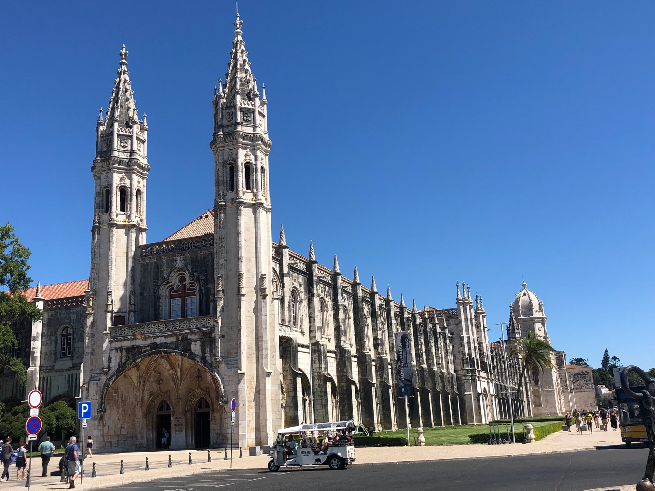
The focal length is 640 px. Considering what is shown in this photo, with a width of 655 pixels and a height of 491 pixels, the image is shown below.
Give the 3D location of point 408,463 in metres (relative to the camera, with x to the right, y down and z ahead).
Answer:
(3.33, 9.00, 26.27)

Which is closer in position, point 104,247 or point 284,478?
point 284,478

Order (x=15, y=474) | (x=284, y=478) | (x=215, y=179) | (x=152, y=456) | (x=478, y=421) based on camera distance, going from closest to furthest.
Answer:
1. (x=284, y=478)
2. (x=15, y=474)
3. (x=152, y=456)
4. (x=215, y=179)
5. (x=478, y=421)

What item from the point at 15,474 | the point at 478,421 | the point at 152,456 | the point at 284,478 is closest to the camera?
the point at 284,478

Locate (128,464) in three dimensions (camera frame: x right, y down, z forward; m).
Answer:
(-9.68, 10.64, 30.91)

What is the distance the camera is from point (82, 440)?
26.2 m

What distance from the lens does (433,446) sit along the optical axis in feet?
113

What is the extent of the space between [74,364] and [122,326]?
378 inches

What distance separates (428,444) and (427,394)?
86.9ft

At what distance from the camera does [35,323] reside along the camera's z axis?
46500mm

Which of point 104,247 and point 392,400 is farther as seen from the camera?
point 392,400

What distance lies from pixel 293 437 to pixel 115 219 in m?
22.2

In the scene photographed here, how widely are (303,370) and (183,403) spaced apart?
28.3 ft

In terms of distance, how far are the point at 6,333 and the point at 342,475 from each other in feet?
96.2

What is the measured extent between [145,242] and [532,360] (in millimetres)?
39064

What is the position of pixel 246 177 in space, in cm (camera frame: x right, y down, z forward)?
(-523, -442, 4122)

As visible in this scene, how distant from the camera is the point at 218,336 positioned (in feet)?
122

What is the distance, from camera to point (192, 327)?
1492 inches

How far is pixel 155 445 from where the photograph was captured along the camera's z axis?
39.4 meters

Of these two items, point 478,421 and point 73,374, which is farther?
point 478,421

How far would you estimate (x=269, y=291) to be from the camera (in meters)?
38.8

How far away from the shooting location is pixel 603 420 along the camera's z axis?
47625mm

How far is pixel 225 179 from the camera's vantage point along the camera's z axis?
40844 millimetres
